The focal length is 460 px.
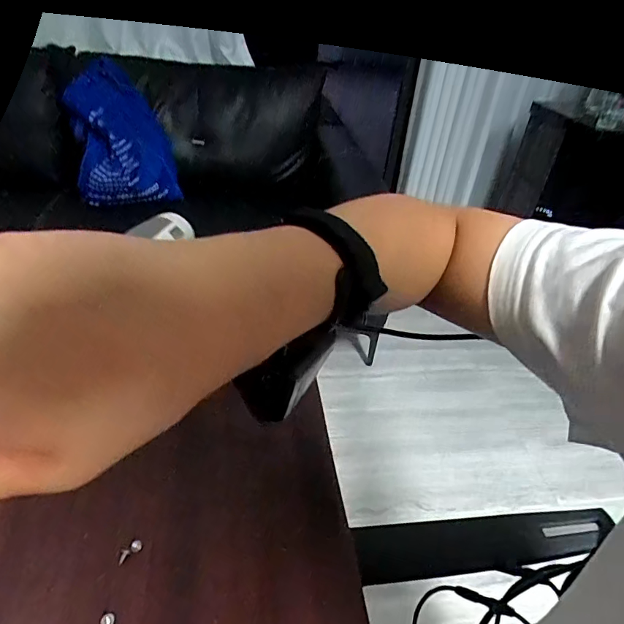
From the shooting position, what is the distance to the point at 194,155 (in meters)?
1.627

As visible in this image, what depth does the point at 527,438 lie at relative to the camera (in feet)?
4.530

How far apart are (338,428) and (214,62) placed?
1.400m

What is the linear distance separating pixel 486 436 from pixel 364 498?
1.429 ft

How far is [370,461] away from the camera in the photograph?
1.309 meters

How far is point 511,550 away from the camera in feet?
1.479

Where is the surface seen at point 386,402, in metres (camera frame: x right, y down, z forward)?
(0.233, 0.282, 1.430)

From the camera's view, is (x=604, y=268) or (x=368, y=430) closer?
(x=604, y=268)

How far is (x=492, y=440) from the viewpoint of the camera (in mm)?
1374

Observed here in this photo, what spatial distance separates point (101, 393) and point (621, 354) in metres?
0.240

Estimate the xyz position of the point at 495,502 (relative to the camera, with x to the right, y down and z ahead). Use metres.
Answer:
(0.507, 0.525, 1.271)

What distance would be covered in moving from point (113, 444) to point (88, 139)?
4.691ft

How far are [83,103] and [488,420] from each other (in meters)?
1.488

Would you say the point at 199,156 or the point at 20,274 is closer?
the point at 20,274

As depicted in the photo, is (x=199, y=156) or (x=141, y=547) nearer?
(x=141, y=547)

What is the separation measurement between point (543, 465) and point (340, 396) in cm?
62.1

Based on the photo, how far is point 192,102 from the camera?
1496mm

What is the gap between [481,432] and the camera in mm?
1391

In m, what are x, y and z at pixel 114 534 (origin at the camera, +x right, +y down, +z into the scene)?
(-0.130, 0.146, 0.303)

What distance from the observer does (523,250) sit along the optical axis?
279 mm

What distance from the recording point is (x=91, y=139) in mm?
1322

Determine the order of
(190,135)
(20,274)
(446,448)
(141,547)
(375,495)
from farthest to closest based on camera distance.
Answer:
1. (190,135)
2. (446,448)
3. (375,495)
4. (141,547)
5. (20,274)

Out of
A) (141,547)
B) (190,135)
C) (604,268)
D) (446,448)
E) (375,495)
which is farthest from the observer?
(190,135)
